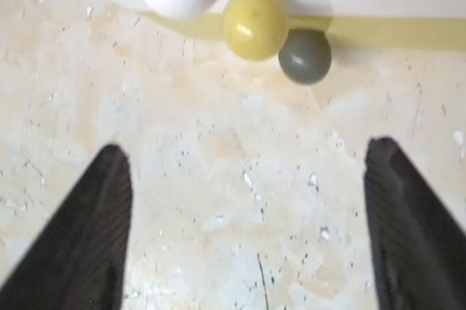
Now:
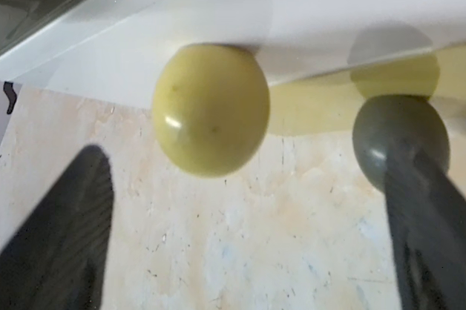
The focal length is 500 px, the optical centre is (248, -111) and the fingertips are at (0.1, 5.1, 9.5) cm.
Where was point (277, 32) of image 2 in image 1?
out of view
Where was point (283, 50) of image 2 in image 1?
[288, 0]
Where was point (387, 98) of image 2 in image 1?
[305, 30]
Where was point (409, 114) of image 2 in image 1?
[318, 43]
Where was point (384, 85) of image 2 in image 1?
[303, 22]
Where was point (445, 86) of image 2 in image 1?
[333, 28]
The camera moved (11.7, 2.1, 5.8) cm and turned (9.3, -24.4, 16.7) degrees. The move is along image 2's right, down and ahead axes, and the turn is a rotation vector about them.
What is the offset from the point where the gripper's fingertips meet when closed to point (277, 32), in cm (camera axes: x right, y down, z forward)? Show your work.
Same point in image 1: out of view, so can't triangulate
Depth by eye ~ 11.4 cm
Right of the camera ~ 0.7 cm
Down from the camera ~ 3.0 cm
Offset = (right, down, depth) - fingertips = (0.7, 3.0, 11.4) - (0.1, 5.1, 9.5) = (0.6, -2.1, 1.9) cm
Would the fingertips close on that exact spot? no
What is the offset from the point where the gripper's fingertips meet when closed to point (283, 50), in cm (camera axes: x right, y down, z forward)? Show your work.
Same point in image 1: (288, 0)
Lens distortion: small
Without the rotation = (288, 0) rotated by (-9.3, 24.4, -16.7) degrees = (585, 59)
Shift in x = 585 - 283 = 302 px
Pixels from centre = 585 - 248 = 337 px
Depth = (focal length * move right - pixels from centre * move ahead) / shift = (500 * 11.7 - 337 * 5.8) / 302 = (5850 - 1954.6) / 302 = 3895.4 / 302 = 12.9 cm
Right of the camera ~ 0.9 cm
Down from the camera ~ 3.9 cm
Offset = (right, down, depth) - fingertips = (0.9, 3.9, 12.9) - (0.1, 5.1, 9.5) = (0.8, -1.2, 3.4) cm
Would the fingertips close on that exact spot? no
